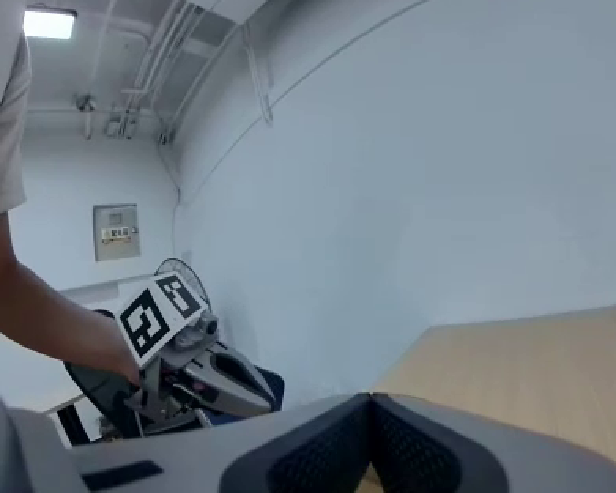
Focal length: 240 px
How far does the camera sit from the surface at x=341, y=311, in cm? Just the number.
109.0
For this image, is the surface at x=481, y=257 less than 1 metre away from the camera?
yes
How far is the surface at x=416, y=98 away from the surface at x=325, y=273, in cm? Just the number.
85.6
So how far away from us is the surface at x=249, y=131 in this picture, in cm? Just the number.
160.6
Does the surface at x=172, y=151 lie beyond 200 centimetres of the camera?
yes
